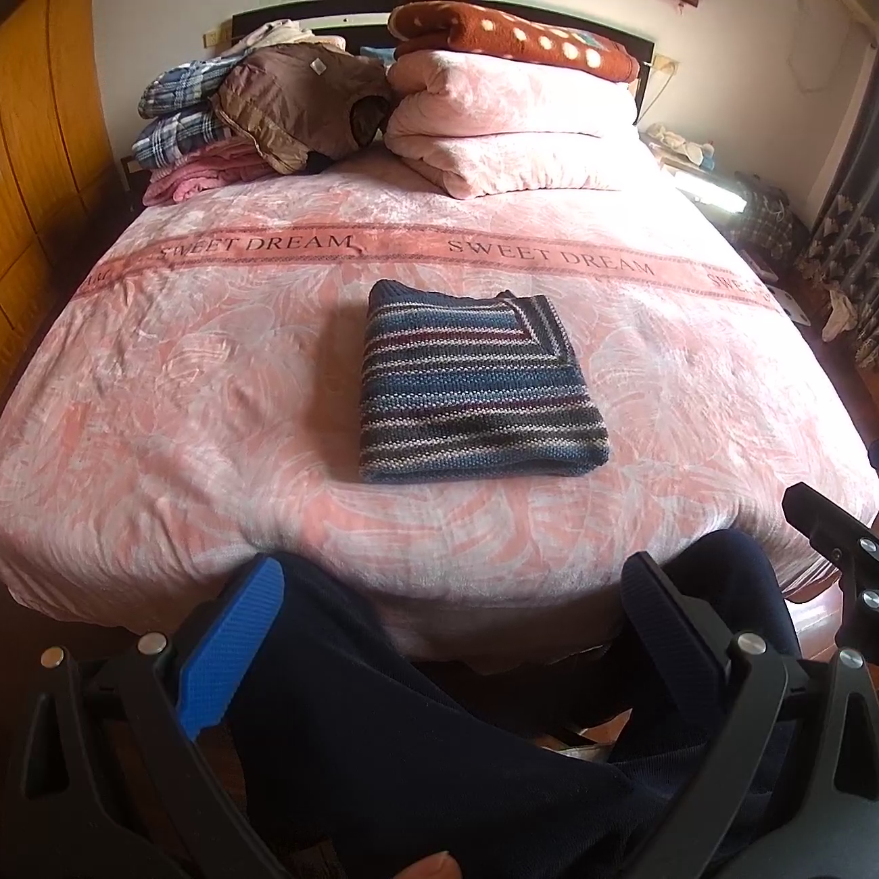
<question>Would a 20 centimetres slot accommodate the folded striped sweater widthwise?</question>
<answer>no</answer>
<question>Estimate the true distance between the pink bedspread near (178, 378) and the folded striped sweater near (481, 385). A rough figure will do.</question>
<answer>Roughly 41 centimetres in a straight line.</answer>
